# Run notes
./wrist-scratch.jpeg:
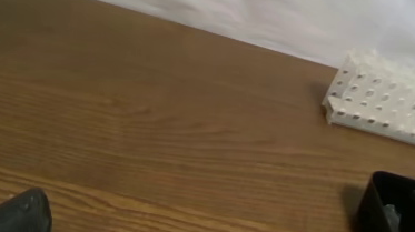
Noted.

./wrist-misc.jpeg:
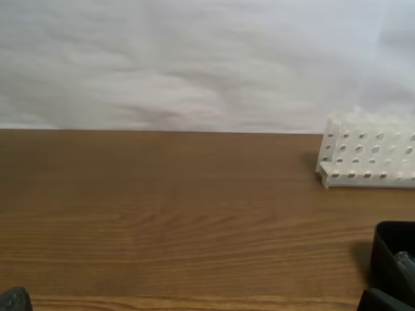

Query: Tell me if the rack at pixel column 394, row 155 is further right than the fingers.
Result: Yes.
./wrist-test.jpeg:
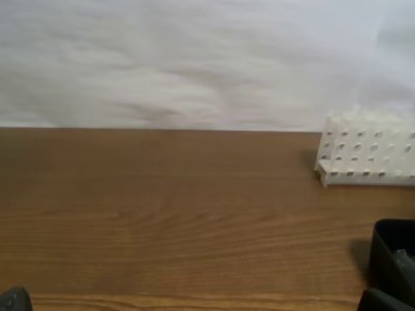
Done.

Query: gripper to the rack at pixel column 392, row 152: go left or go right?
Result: Right, that's it.
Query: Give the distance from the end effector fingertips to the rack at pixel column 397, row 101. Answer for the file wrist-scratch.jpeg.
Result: 44.3 cm.
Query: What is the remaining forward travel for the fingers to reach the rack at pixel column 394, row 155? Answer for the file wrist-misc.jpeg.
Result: Roughly 36.2 cm ahead of the tips.
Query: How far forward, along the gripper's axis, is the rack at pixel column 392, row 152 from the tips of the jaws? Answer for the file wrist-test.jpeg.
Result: 36.3 cm from the fingertips.
